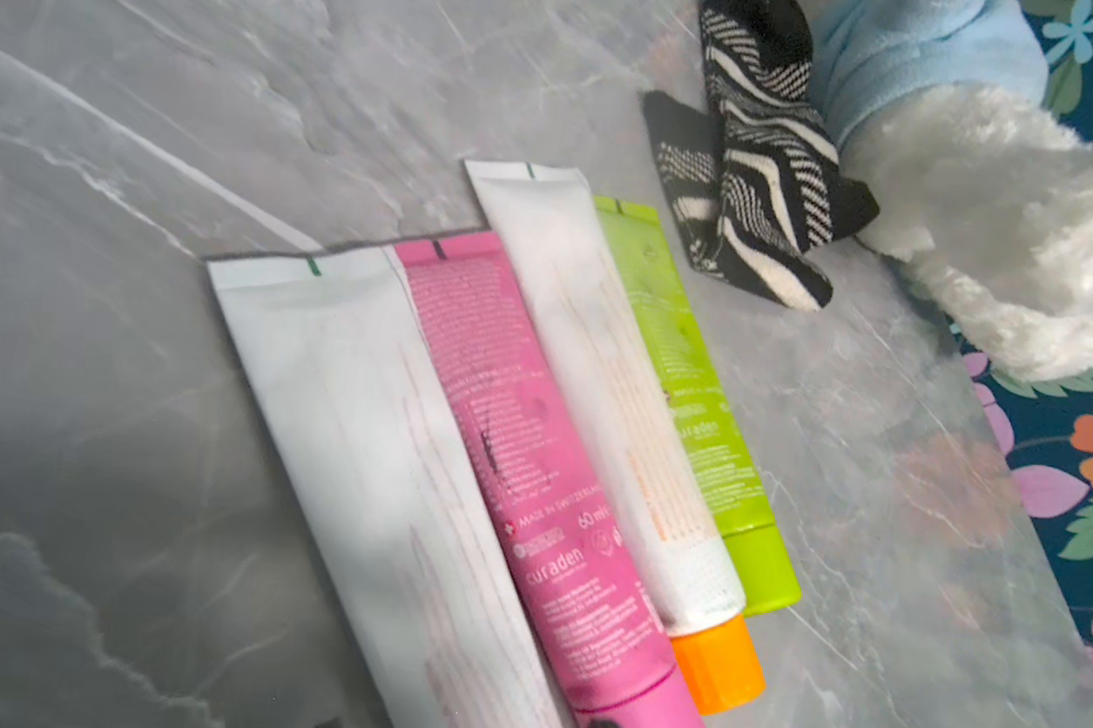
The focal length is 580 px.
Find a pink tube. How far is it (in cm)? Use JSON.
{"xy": [509, 455], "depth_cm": 15.1}
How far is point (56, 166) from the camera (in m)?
0.129
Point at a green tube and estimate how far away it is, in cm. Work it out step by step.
Pixel: (681, 383)
Edge pixels: (626, 202), (776, 611)
Size in pixels = √((776 − 626)² + (611 − 202)²) = 436 px
Physical size ≈ 14.9 cm
Distance from the camera = focal length × physical size ÷ size in pixels = 580 × 14.9 ÷ 436 = 19.8 cm
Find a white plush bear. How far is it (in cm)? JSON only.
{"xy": [979, 165], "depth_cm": 27.9}
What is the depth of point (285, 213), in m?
0.155
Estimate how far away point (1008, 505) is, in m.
0.384
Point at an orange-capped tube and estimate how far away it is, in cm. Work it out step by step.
Pixel: (609, 400)
Edge pixels: (520, 162), (752, 700)
Size in pixels = √((752 − 520)² + (700 − 162)²) = 586 px
Physical size ≈ 17.2 cm
Distance from the camera = focal length × physical size ÷ size in pixels = 580 × 17.2 ÷ 586 = 17.0 cm
